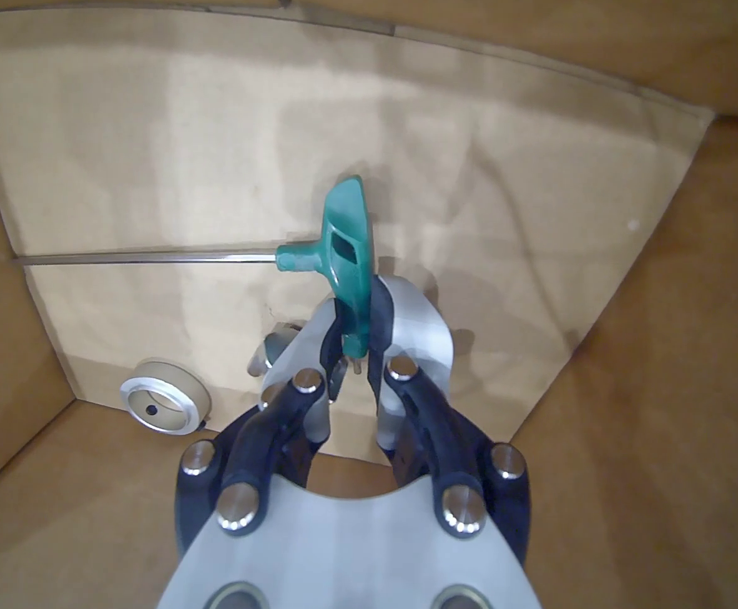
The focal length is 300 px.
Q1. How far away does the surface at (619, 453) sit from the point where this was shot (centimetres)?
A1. 11.2

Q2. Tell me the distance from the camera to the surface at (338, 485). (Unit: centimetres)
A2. 18.2

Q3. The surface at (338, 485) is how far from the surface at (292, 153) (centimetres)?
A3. 18.5

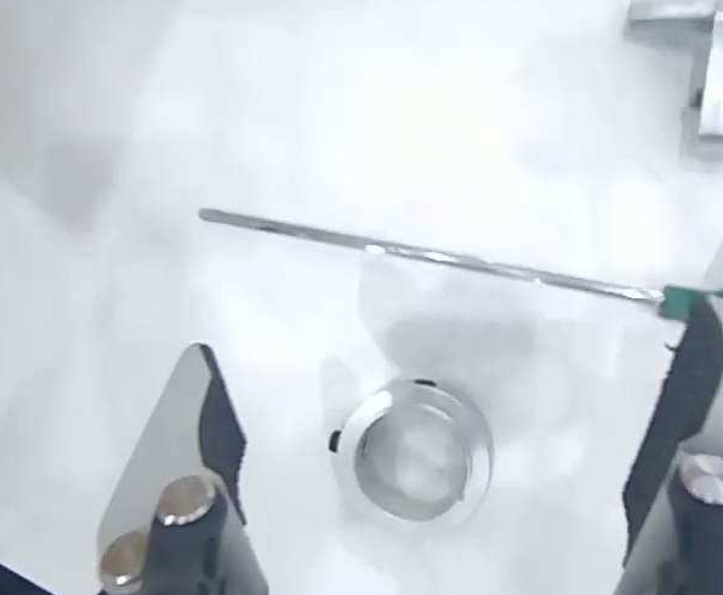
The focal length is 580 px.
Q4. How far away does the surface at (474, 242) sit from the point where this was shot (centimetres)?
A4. 18.0

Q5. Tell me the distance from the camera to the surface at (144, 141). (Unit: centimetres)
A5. 20.8

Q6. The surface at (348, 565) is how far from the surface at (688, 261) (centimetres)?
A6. 15.3

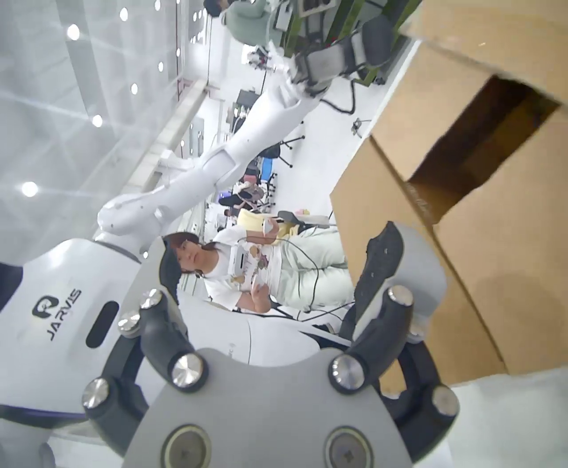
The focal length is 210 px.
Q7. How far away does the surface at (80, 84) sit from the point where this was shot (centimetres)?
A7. 350.0

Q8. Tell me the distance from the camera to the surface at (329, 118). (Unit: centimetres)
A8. 230.5

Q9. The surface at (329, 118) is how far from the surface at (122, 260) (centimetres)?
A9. 245.0

